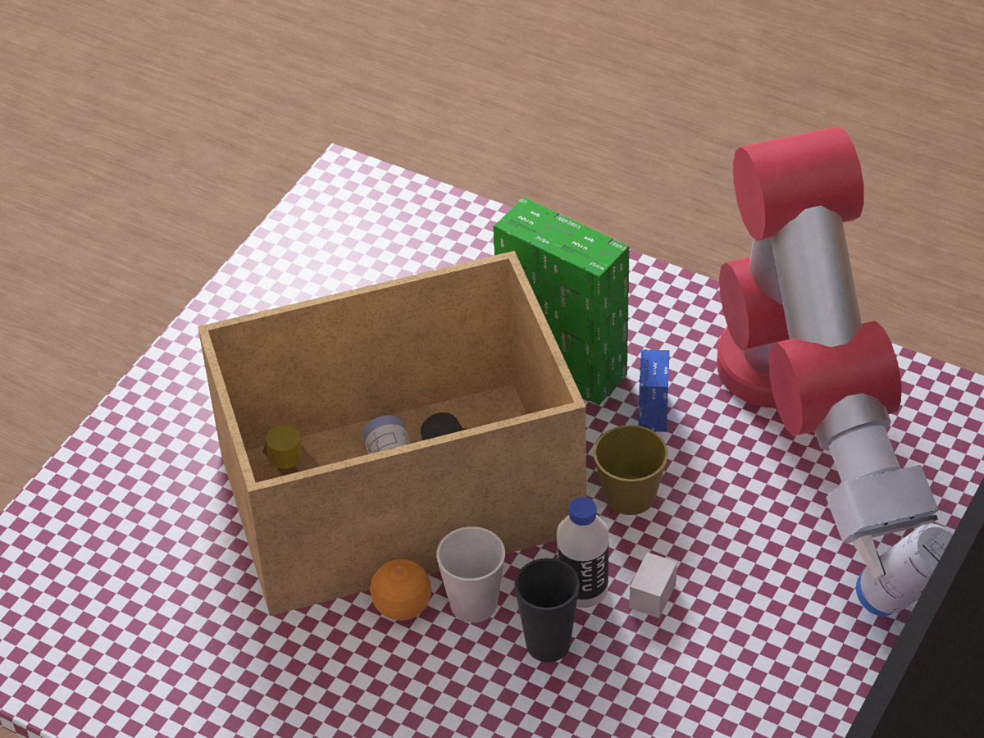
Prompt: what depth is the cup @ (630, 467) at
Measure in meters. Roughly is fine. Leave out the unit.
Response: 2.7

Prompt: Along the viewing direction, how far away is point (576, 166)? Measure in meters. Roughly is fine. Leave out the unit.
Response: 4.5

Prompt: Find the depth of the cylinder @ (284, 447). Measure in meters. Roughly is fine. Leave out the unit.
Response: 2.6

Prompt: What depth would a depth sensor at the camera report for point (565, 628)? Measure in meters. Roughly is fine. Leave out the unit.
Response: 2.5

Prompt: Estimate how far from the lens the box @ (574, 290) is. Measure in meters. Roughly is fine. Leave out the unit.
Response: 2.7

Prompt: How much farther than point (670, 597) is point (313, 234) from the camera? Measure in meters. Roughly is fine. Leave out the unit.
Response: 0.4

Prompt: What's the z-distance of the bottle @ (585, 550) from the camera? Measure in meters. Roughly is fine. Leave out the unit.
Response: 2.5

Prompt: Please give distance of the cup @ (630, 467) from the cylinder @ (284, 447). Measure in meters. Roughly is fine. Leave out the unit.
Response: 0.4

